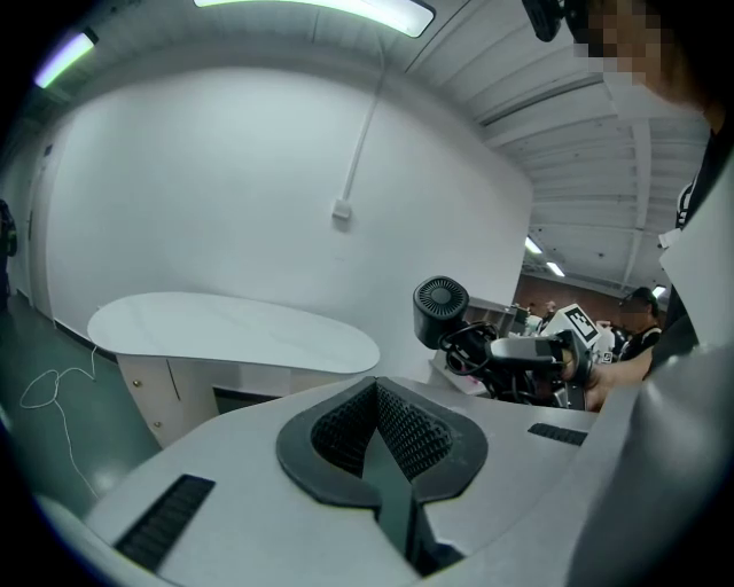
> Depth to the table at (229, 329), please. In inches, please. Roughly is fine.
about 21 in
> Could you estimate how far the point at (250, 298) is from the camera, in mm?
about 855 mm
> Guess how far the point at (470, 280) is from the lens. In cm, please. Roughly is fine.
about 131 cm
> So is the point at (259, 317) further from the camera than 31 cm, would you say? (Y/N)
Y
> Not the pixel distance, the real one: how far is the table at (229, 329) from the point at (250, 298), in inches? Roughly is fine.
about 15 in
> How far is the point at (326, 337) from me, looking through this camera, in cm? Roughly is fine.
about 71 cm
